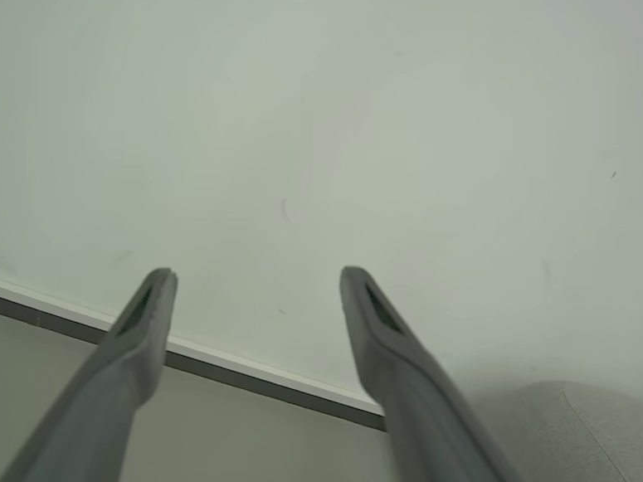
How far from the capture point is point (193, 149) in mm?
537

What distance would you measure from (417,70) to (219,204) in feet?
1.029

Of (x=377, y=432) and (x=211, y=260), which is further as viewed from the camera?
(x=377, y=432)

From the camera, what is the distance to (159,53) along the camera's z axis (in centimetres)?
47.6

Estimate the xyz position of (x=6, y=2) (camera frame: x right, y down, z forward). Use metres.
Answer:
(-0.375, -0.290, 0.421)

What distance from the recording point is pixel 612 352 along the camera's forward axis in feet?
2.664

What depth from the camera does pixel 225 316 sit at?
2.237 feet

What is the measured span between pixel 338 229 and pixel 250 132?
19.6cm

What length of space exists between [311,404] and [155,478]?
33.6 cm

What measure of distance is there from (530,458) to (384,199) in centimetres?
40.6

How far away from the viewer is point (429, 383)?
0.075 meters

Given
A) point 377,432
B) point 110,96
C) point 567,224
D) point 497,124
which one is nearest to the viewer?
point 110,96

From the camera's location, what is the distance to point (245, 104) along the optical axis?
20.48 inches

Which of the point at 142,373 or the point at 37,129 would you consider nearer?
the point at 142,373

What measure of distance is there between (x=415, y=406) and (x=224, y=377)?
73.7 cm

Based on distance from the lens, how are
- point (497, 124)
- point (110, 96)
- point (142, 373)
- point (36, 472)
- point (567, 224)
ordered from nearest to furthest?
point (36, 472), point (142, 373), point (110, 96), point (497, 124), point (567, 224)

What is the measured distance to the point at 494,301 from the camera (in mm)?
727

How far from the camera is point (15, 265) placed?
1.908ft

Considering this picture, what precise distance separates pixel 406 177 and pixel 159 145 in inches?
13.66

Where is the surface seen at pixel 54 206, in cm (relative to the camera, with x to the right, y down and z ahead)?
(-39.7, -5.3, 54.5)

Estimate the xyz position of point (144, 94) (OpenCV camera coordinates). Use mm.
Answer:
(-227, -192, 495)

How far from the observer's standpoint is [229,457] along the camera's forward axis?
24.78 inches

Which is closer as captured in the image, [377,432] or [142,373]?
[142,373]
